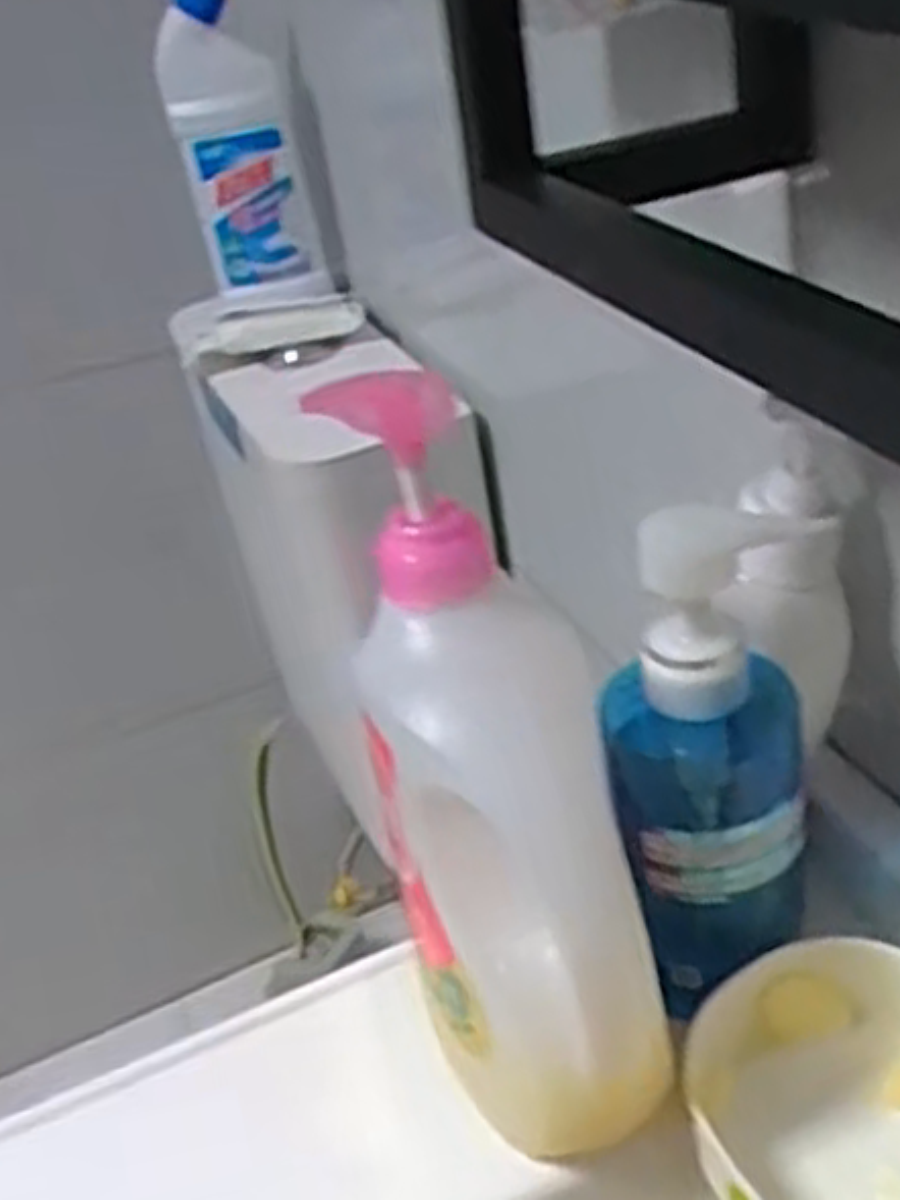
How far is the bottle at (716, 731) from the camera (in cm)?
46.4
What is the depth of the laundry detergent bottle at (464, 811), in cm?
43.2
